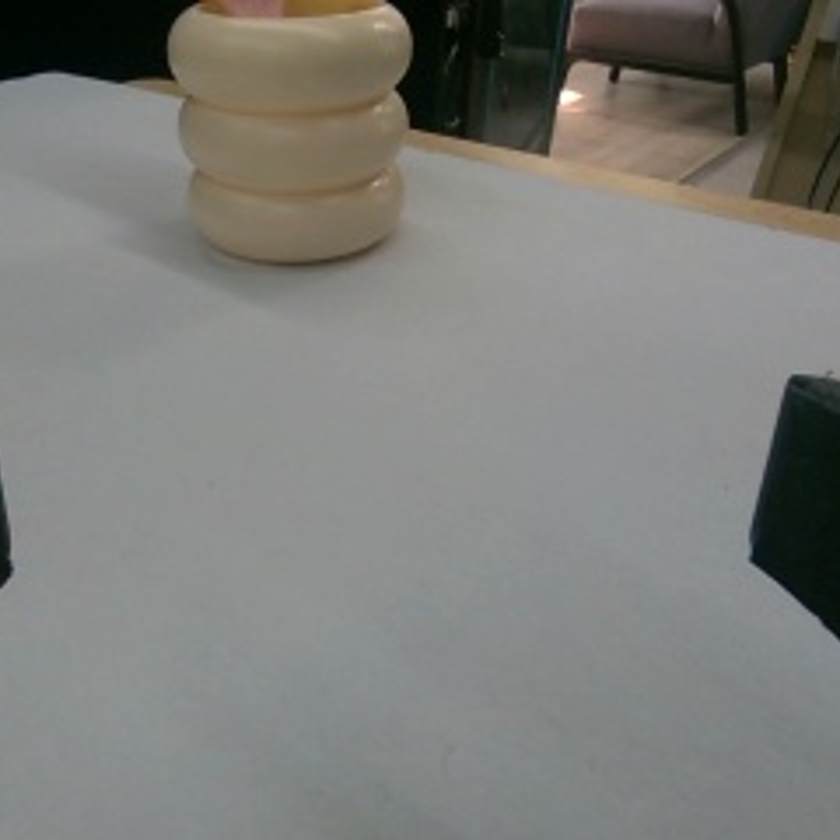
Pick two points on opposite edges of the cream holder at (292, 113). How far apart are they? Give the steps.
Real size ≈ 9.6 cm
Opposite edges: (181, 136), (405, 131)
Apparent size = √((405 - 181)² + (136 - 131)²) = 224 px
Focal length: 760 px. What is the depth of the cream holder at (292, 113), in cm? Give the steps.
Depth = focal length · real size / apparent size = 760 · 9.6 / 224 = 32.6 cm
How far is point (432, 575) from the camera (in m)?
0.190
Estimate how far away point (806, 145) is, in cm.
131.9
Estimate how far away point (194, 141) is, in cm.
32.6
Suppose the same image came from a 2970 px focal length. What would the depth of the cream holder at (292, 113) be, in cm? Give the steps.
Depth = focal length · real size / apparent size = 2970 · 9.6 / 224 = 127.3 cm
